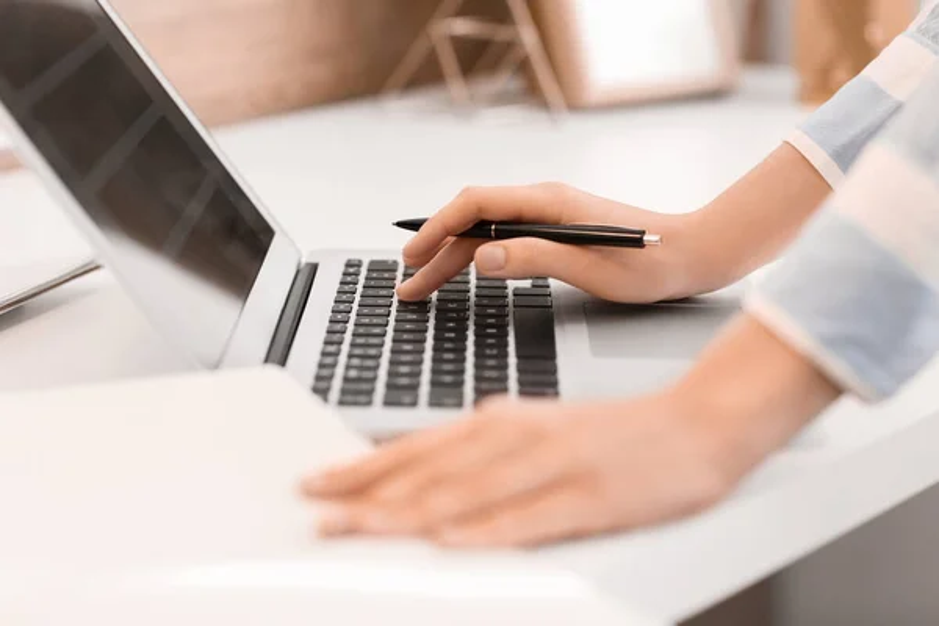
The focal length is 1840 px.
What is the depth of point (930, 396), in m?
0.811
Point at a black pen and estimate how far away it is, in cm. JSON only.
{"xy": [551, 232], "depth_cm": 92.8}
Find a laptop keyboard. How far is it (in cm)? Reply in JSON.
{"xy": [435, 340], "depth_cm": 87.3}
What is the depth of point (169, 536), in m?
0.694
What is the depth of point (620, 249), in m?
0.929
